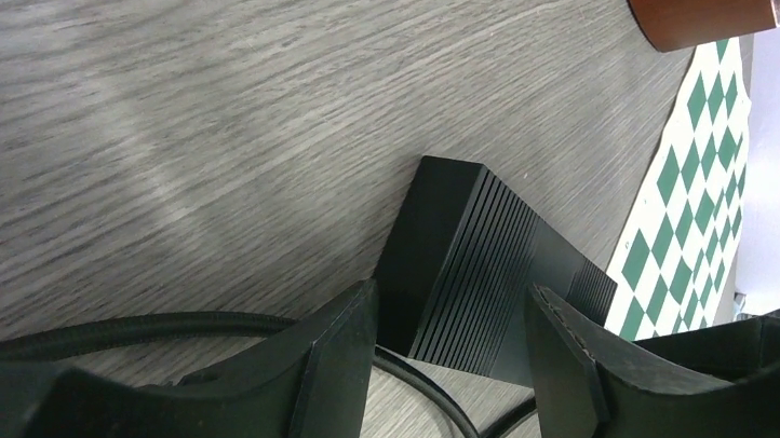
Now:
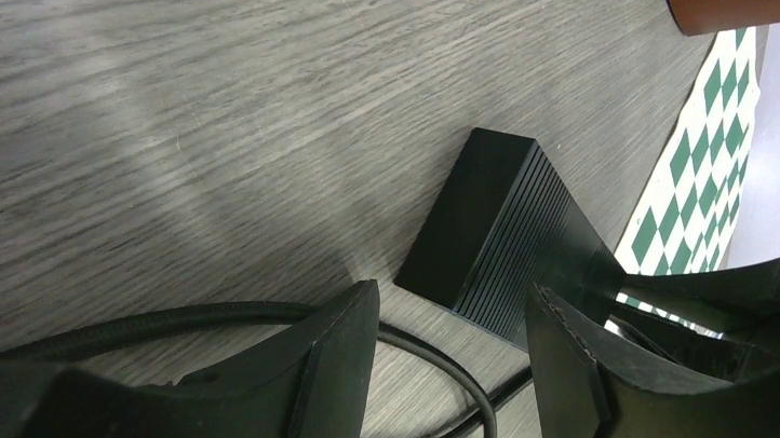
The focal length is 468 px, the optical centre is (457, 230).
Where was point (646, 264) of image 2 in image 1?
[641, 289]
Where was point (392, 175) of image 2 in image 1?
[327, 222]
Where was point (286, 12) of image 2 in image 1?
[180, 61]
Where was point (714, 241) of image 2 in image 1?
[717, 257]
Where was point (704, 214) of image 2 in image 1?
[703, 230]
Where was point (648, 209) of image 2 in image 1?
[637, 232]
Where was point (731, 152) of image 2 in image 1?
[726, 165]
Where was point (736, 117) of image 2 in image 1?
[727, 129]
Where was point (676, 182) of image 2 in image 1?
[667, 201]
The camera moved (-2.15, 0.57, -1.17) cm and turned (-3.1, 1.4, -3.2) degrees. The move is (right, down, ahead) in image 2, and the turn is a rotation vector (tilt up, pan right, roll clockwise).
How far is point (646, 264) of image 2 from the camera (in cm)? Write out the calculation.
Match in image 1: (641, 289)
Lens distortion: small
Without the rotation = (641, 289) rotated by (3.1, -1.4, 3.2) degrees = (624, 273)
Disparity in x = 624 − 646 = -22 px
Pixels from centre = 624 − 457 = 167 px
Depth = (focal length × move right − pixels from centre × move ahead) / disparity = (468 × (-2.15) − 167 × (-1.17)) / (-22) = (-1006.2 − (-195.39)) / (-22) = -810.81 / (-22) = 36.9 cm
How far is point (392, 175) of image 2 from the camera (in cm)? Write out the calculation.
Match in image 1: (327, 222)
Lens distortion: small
Without the rotation = (327, 222) rotated by (3.1, -1.4, 3.2) degrees = (316, 189)
Disparity in x = 316 − 392 = -76 px
Pixels from centre = 316 − 457 = -141 px
Depth = (focal length × move right − pixels from centre × move ahead) / disparity = (468 × (-2.15) − (-141) × (-1.17)) / (-76) = (-1006.2 − 164.97) / (-76) = -1171.17 / (-76) = 15.4 cm
